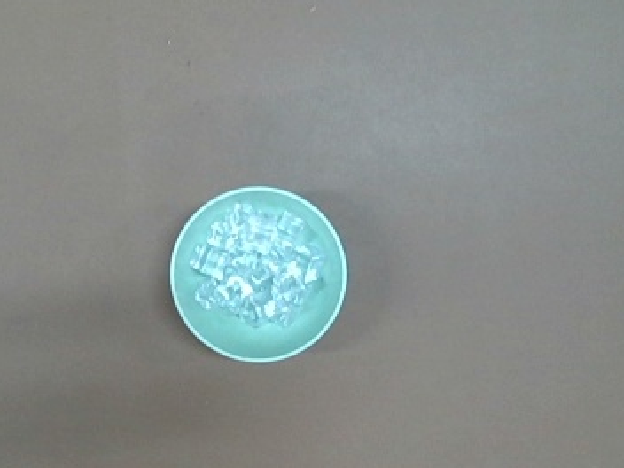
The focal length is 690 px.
**Question:** depth of the bowl seen at [259, 323]
(Unit: millimetres) Answer in JSON.
**Answer:** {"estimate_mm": 556}

**Question:** Guess how far pixel [302, 270] is from the lens. (Unit: millimetres) Answer in JSON.
**Answer:** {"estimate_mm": 553}

**Question:** From the camera, how far is pixel [275, 197], in millimetres? Answer in JSON.
**Answer:** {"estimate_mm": 528}

**Question:** Tell me the distance between the camera and pixel [181, 48]. (Unit: millimetres) Answer in JSON.
**Answer:** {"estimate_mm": 561}

**Question:** How far is pixel [119, 39] from me, looking through this camera, in millimetres? Answer in JSON.
**Answer:** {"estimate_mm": 558}

**Question:** Checking: how far is the bowl seen at [259, 323] from pixel [302, 270], in millimetres? Answer in JSON.
**Answer:** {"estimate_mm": 56}

**Question:** how far is pixel [311, 344] from pixel [52, 41] in real life
(Unit: millimetres) Answer in JSON.
**Answer:** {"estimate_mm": 329}

